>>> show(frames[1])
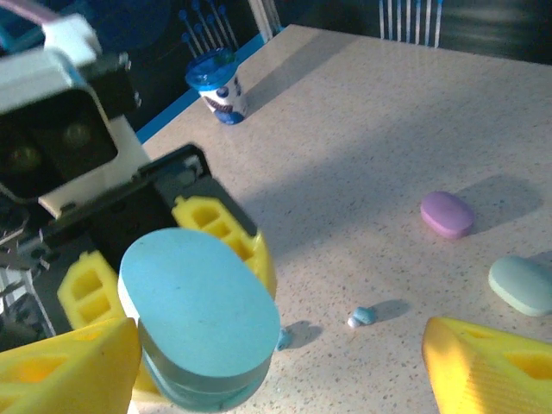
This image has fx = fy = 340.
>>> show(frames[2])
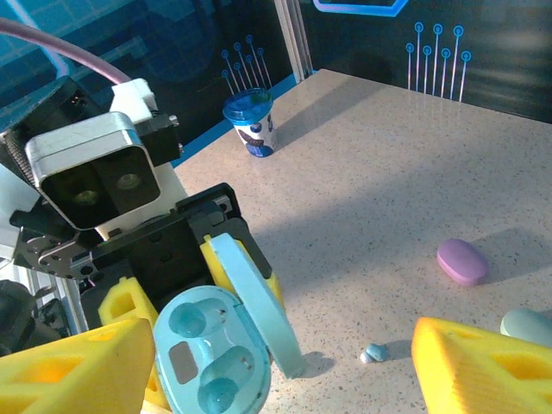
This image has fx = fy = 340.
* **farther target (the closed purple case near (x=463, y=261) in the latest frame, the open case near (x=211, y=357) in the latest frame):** the closed purple case
